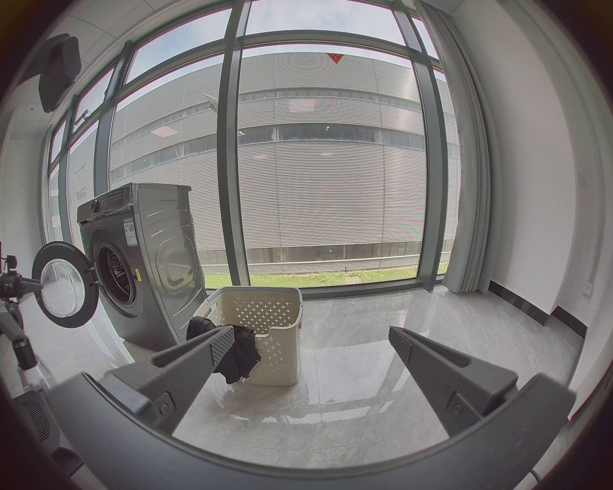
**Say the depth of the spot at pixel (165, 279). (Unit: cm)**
around 59.1 centimetres

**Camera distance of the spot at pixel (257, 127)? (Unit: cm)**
around 92.8 centimetres

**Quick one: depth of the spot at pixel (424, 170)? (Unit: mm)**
around 1069 millimetres

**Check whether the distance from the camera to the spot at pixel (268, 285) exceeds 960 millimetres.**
yes

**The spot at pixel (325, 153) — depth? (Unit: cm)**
around 100.7 centimetres

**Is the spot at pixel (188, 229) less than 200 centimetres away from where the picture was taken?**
yes

